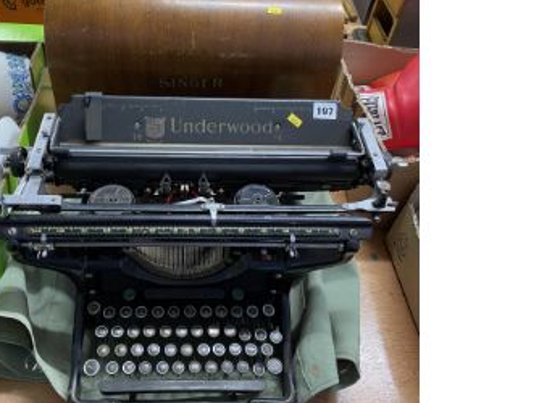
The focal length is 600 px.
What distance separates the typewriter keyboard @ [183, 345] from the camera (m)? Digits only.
0.745
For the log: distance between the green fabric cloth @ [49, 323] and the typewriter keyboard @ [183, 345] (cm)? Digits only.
17.9
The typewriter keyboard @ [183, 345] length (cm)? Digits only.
25.5
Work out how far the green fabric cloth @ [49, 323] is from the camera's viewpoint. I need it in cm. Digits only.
78.0
